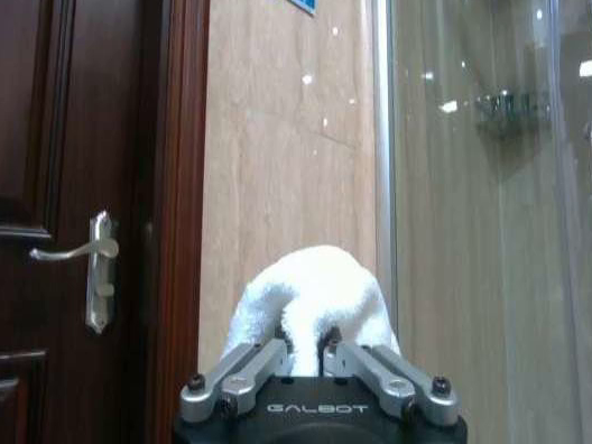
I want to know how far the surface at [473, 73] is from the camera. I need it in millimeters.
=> Looks like 801mm.
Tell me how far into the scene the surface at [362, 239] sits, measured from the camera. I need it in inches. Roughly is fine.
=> That's 35in.
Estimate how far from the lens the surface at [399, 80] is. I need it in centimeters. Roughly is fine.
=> 94cm or so.
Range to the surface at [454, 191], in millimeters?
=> 810mm.
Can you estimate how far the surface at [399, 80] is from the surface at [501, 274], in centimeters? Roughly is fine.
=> Estimated: 43cm.
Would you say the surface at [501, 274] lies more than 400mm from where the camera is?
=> yes
